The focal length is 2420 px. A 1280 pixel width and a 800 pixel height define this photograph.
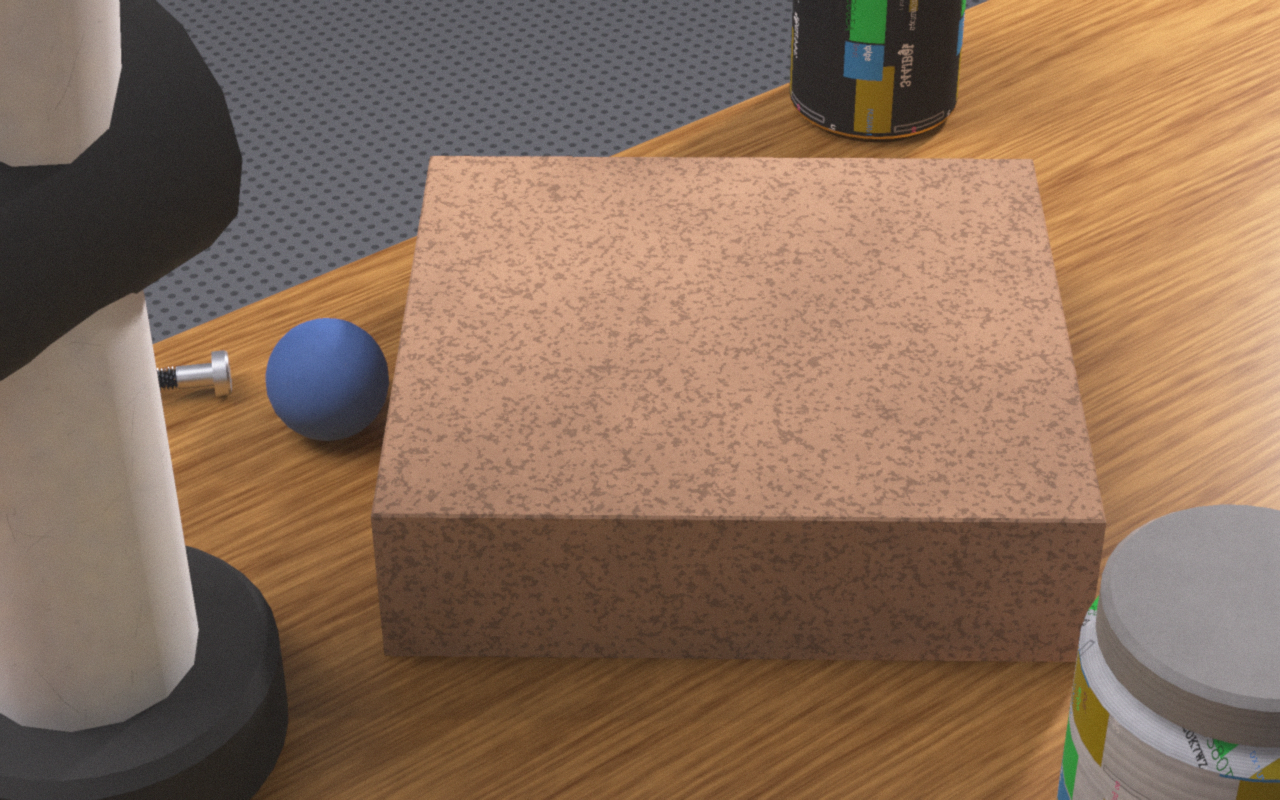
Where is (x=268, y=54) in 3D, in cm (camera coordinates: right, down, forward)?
(-40.7, -37.9, 265.4)

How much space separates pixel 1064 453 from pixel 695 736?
0.13 m

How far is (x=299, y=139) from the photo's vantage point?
2.51 meters

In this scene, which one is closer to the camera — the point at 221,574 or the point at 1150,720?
the point at 1150,720

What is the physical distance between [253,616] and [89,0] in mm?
213

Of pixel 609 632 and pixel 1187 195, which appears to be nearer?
pixel 609 632

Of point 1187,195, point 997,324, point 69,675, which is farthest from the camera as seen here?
point 1187,195

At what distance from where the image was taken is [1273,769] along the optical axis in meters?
0.54

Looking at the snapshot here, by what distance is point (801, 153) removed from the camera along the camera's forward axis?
0.93 meters

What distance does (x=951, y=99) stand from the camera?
0.94m

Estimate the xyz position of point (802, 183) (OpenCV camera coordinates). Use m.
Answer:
(0.054, -0.073, 0.811)

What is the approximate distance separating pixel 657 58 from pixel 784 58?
0.14 meters

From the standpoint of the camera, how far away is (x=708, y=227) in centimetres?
79.0

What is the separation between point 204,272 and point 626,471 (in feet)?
5.54

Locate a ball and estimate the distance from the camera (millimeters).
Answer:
(327,379), 765 millimeters

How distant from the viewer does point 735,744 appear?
0.68 metres

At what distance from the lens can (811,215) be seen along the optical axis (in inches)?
31.32

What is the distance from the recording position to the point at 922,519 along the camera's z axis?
675 mm
